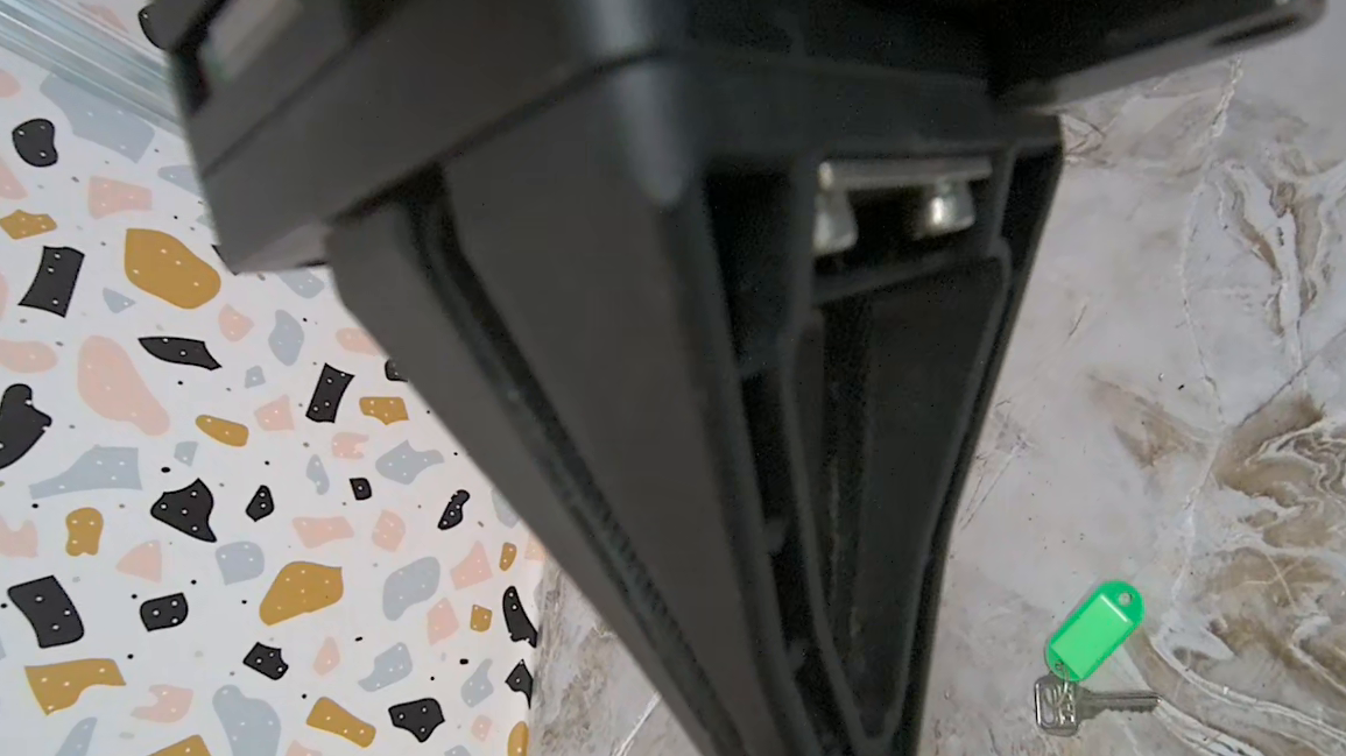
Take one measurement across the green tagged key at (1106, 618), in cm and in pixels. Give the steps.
Real size ~ 4.9 cm
Opposite edges: (1052, 672), (1136, 589)
Size in the image = sqrt((1136 - 1052)**2 + (672 - 589)**2) = 118 px
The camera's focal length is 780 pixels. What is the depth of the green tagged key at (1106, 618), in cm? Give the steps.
Depth = focal length * real size / size in the image = 780 * 4.9 / 118 = 32.4 cm
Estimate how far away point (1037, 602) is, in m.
0.369
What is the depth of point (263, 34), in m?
0.067
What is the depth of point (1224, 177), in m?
0.364
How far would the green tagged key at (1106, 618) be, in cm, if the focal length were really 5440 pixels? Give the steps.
Depth = focal length * real size / size in the image = 5440 * 4.9 / 118 = 225.9 cm
